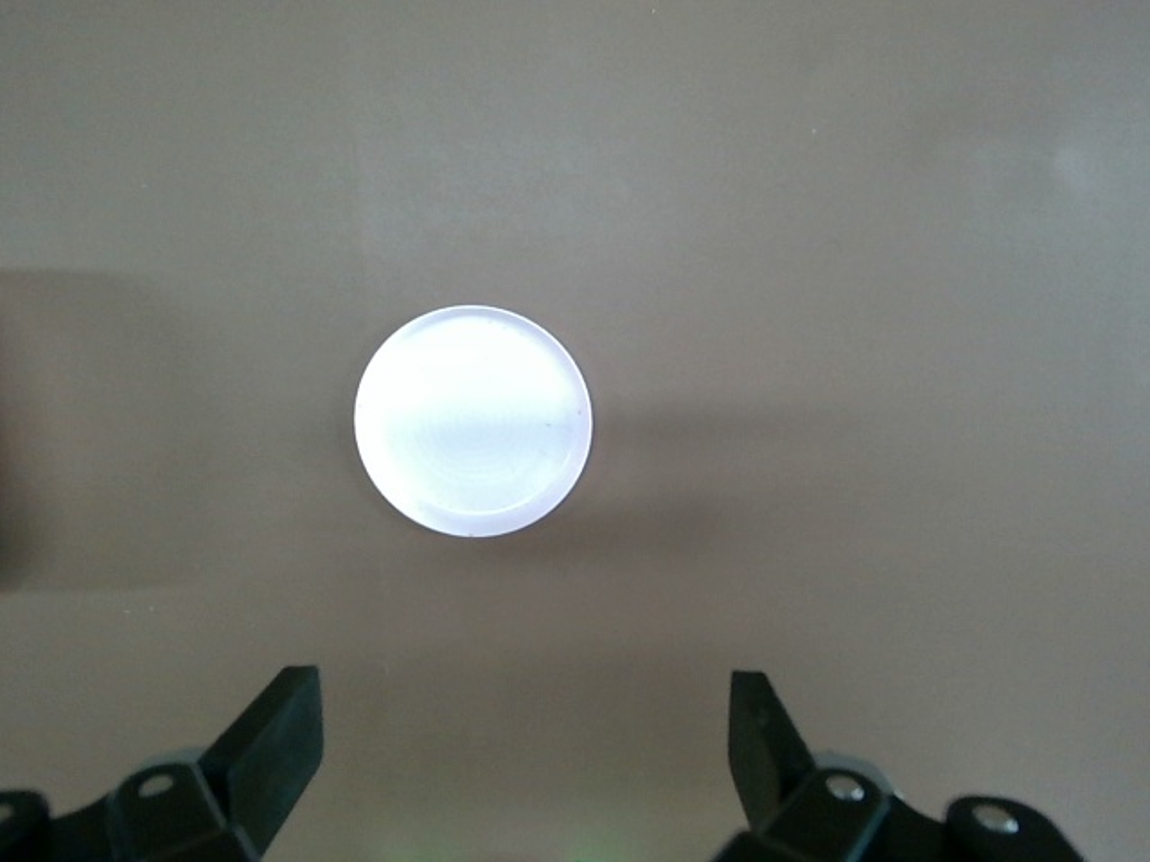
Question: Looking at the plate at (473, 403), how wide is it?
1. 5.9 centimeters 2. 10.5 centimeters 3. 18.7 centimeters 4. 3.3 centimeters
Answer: 3

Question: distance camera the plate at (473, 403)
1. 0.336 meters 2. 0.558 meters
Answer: 2

